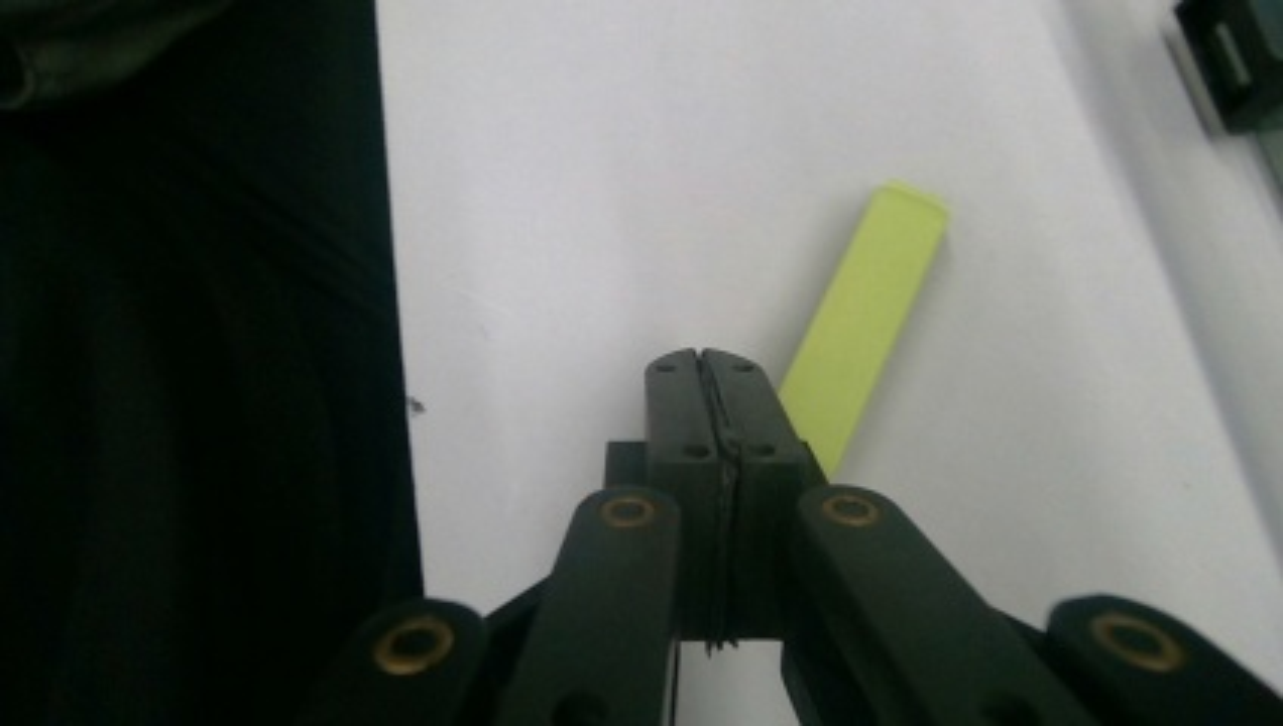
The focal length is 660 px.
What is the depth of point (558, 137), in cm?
13.1
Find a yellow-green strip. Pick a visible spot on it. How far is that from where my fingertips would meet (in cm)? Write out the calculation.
Where the fingertips would meet: pixel (692, 401), depth ≈ 11.2 cm
Yellow-green strip: pixel (830, 379), depth ≈ 11.1 cm
Ahead = object depth − fingertip depth = 11.1 − 11.2 = -0.1 cm
Right of the fingertips ≈ 2.3 cm
Down from the fingertips ≈ -0.4 cm
Total distance = √(ahead² + right² + down²) = √((-0.1)² + 2.3² + (-0.4)²) = 2.3 cm
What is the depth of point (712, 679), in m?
0.095
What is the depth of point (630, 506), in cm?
7.0
